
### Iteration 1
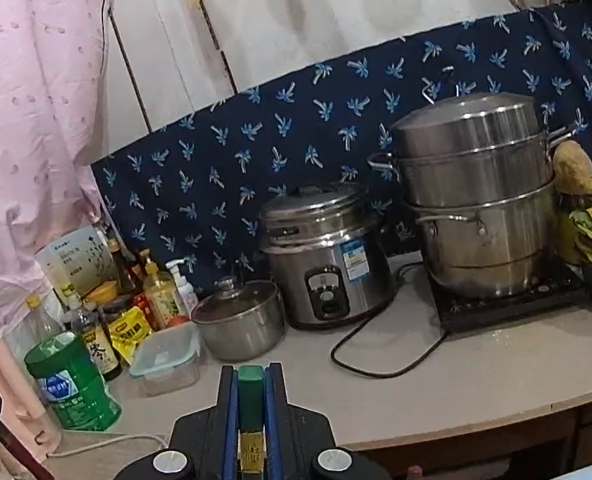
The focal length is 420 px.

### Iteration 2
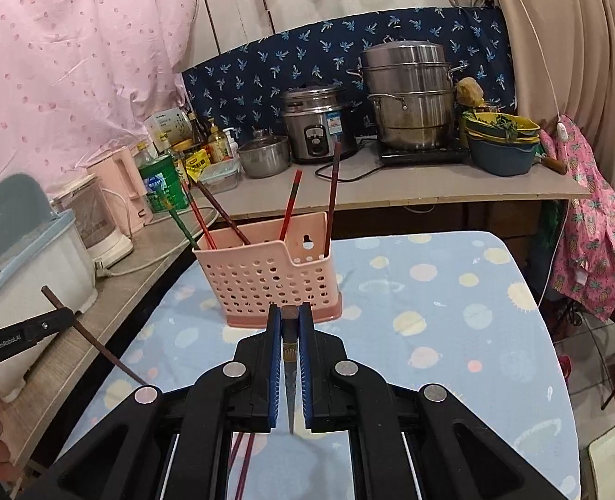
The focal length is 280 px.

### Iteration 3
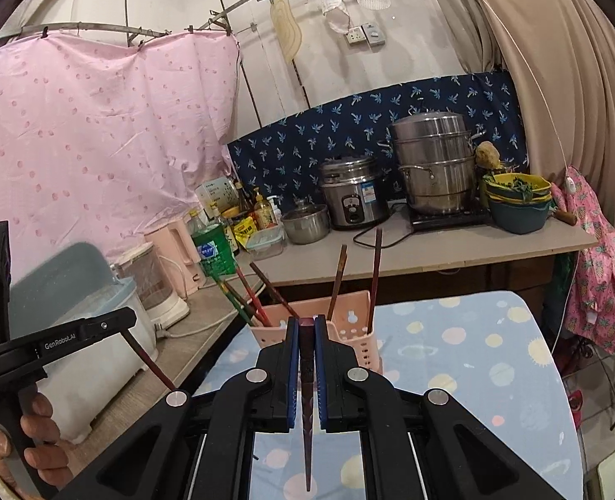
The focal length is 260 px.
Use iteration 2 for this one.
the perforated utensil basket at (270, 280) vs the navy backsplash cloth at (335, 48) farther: The navy backsplash cloth.
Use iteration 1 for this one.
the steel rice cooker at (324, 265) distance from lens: 0.78m.
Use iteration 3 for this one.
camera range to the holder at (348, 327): 0.41m.
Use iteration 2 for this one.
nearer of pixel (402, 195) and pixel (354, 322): Pixel (354, 322).
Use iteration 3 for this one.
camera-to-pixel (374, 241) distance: 0.83m.
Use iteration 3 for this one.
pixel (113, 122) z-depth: 0.65m.
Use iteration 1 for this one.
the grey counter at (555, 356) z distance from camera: 0.53m.
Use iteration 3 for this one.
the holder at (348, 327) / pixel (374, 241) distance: 0.47m.
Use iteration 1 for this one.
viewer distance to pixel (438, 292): 0.75m.
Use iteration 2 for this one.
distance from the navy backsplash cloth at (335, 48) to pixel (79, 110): 0.95m.
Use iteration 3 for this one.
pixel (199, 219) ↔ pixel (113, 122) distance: 0.58m.
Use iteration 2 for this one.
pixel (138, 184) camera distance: 0.67m.
